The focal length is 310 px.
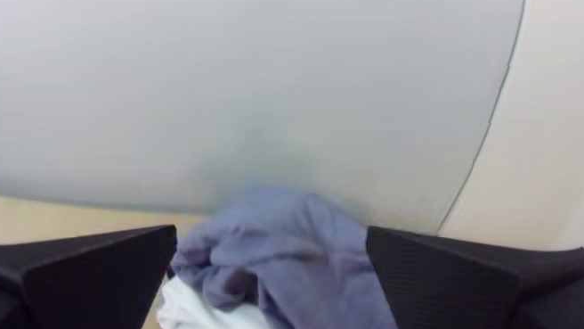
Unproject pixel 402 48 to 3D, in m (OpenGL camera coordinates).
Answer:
(0.166, 0.170, -0.410)

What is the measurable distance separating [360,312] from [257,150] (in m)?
0.308

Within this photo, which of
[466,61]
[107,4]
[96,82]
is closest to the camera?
[107,4]

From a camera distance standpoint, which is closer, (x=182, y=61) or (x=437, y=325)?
(x=437, y=325)

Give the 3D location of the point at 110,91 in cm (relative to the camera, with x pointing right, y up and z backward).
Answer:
(-25.4, 10.2, -36.8)

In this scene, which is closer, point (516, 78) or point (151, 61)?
point (151, 61)

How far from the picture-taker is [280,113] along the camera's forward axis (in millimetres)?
440

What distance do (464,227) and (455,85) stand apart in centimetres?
38.0

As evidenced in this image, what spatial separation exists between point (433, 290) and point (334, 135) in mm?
418

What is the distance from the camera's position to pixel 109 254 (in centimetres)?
6.3

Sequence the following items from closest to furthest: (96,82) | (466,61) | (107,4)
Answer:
(107,4) → (96,82) → (466,61)

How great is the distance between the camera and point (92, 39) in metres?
0.320

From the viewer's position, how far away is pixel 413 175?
22.19 inches

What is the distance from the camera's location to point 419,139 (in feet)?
1.692

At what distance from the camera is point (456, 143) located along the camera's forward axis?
0.538m

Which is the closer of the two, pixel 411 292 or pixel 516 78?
pixel 411 292

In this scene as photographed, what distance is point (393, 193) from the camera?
0.580 metres

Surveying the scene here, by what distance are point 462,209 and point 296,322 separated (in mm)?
613

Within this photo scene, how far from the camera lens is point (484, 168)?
577 millimetres

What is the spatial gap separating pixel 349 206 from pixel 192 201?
29.0cm

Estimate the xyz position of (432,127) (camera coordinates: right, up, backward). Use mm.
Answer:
(251, 65, -505)

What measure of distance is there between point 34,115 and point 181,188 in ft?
0.933

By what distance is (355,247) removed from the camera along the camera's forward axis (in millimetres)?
264
